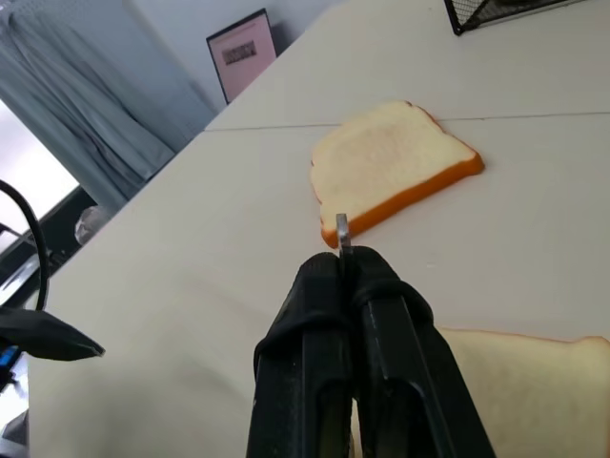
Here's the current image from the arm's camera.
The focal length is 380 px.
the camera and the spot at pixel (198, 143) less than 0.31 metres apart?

No

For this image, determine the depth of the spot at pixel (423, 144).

Around 0.270 metres.

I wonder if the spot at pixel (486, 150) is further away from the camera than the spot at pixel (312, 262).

Yes

